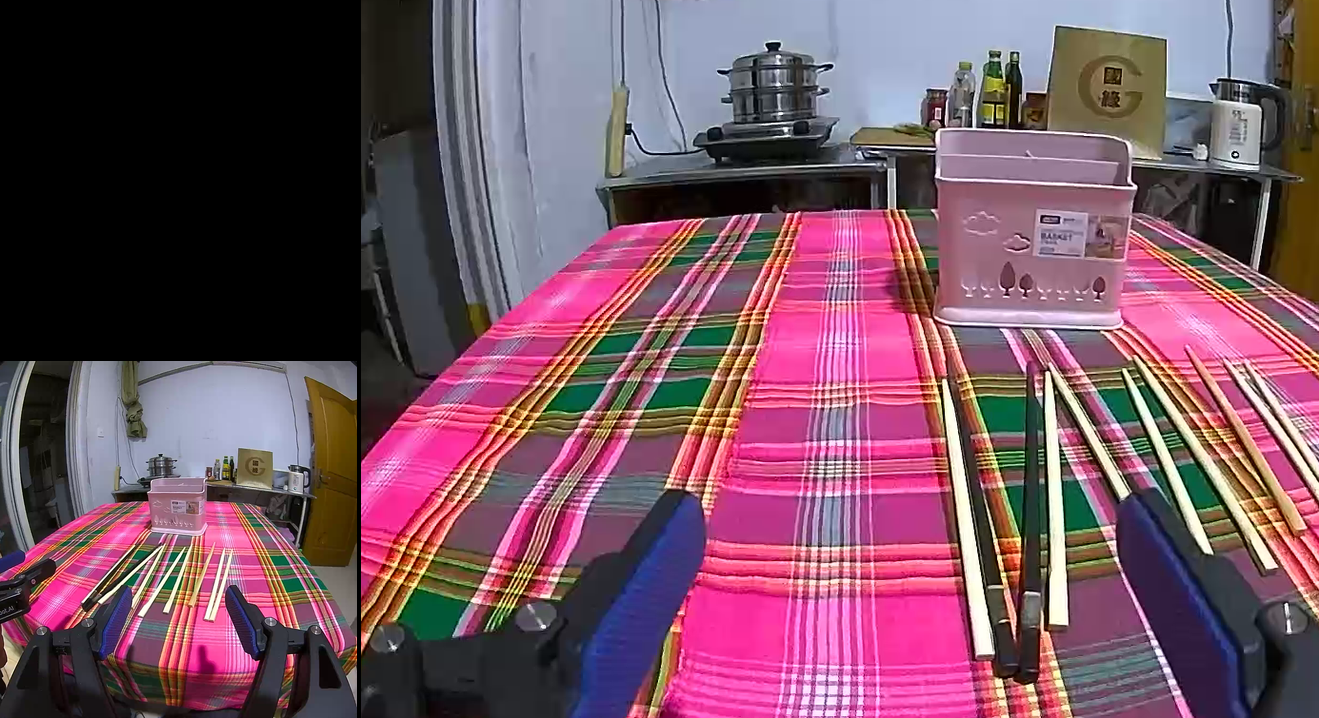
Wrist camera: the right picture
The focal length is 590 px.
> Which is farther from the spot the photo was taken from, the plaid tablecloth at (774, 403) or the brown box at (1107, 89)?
brown box
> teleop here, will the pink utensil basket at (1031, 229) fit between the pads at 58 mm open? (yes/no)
No.
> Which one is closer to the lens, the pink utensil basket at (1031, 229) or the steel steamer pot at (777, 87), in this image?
pink utensil basket
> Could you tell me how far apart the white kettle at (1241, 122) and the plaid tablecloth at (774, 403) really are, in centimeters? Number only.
141.6
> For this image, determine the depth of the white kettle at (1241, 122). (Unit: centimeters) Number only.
124.0
